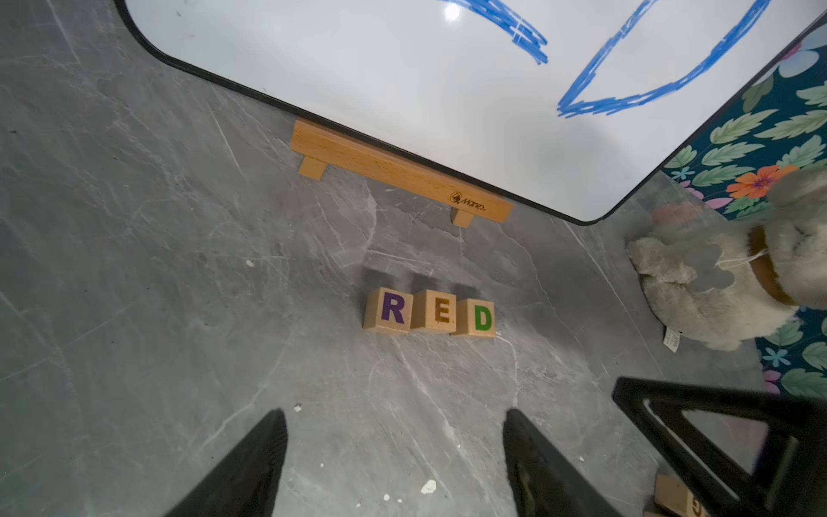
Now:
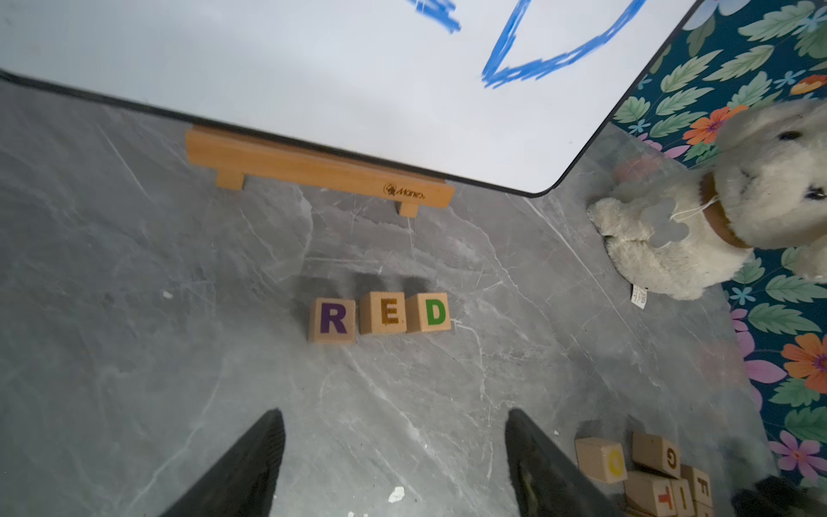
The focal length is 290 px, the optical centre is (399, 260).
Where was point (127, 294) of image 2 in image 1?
[217, 257]
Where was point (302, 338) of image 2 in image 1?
[358, 323]
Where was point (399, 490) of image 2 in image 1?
[432, 483]
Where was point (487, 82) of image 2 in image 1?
[561, 112]
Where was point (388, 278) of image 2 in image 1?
[438, 281]
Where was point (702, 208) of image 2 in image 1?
[749, 259]
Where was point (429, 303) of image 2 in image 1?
[478, 309]
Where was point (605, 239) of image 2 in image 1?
[642, 278]
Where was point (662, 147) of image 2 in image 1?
[703, 197]
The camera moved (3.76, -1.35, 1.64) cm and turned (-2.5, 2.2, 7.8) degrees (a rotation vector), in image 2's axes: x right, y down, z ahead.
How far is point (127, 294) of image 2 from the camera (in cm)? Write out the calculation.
In image 1: (217, 257)
Lens distortion: small
With the camera's turn undone = (217, 257) rotated by (2.5, -2.2, -7.8) degrees = (202, 270)
Disparity in x = 202 − 127 = 75 px
Pixels from centre = 202 − 399 = -197 px
Depth = (focal length × move right − pixels from centre × move ahead) / disparity = (290 × 3.76 − (-197) × 1.64) / 75 = (1090.4 − (-323.08)) / 75 = 1413.48 / 75 = 18.8 cm
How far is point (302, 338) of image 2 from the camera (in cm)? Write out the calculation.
In image 1: (358, 323)
Lens distortion: small
With the camera's turn undone = (358, 323) rotated by (2.5, -2.2, -7.8) degrees = (355, 316)
Disparity in x = 355 − 302 = 53 px
Pixels from centre = 355 − 399 = -44 px
Depth = (focal length × move right − pixels from centre × move ahead) / disparity = (290 × 3.76 − (-44) × 1.64) / 53 = (1090.4 − (-72.16)) / 53 = 1162.56 / 53 = 21.9 cm
